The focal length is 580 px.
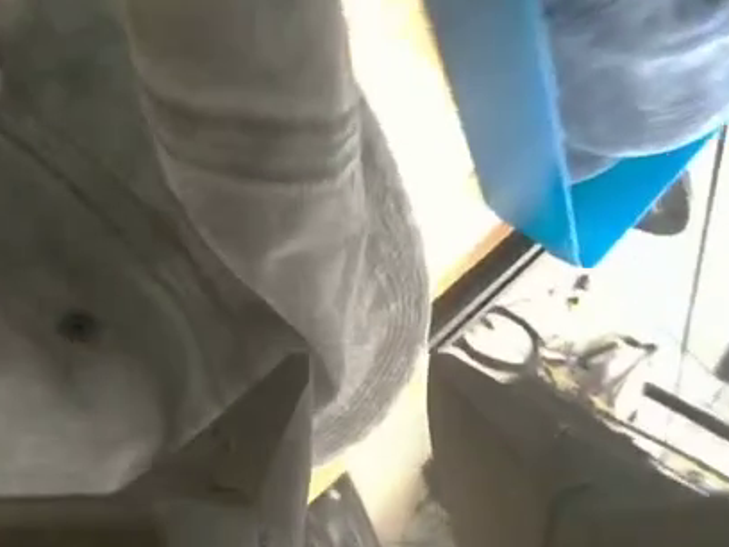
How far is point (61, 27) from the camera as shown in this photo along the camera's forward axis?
16.5 cm

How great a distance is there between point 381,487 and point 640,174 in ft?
6.623

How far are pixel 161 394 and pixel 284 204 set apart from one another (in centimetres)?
9.5

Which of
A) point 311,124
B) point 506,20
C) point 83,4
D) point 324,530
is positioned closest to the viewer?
point 311,124

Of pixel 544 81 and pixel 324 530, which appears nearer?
pixel 544 81

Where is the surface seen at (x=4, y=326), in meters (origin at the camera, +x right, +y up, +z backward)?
(-0.113, -0.016, -0.172)

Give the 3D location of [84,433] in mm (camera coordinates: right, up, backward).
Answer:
(-91, -52, -181)

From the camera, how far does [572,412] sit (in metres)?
2.403

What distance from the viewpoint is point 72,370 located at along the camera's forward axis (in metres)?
0.178

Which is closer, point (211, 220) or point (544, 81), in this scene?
point (211, 220)

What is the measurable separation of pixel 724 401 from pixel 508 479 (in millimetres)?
4236

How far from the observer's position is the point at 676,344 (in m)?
3.645

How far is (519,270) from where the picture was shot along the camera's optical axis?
386mm

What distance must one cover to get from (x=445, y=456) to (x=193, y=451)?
1.77 inches

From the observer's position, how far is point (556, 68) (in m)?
0.269

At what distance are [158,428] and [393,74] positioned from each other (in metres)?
0.187

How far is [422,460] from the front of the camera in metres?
2.277

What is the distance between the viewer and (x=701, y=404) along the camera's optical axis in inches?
143.48

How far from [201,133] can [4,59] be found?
9.7 centimetres

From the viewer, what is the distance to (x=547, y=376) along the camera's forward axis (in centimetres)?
262.9

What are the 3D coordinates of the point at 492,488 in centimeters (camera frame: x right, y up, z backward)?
(1.7, -2.9, -7.8)

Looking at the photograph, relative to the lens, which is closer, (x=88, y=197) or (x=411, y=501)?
(x=88, y=197)

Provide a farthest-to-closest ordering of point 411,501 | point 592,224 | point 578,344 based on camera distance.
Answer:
1. point 578,344
2. point 411,501
3. point 592,224
